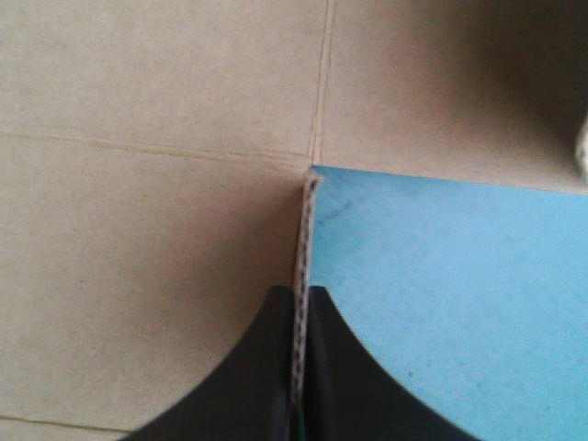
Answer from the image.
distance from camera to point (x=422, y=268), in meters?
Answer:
0.202 m or so.
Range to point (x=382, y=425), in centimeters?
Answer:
Around 6.3 cm.
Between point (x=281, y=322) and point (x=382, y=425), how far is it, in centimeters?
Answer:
About 3.8 cm apart.
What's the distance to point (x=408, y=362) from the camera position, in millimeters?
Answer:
About 206 mm.
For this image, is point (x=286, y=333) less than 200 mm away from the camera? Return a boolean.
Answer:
true
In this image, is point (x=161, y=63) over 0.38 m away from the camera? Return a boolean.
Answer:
false
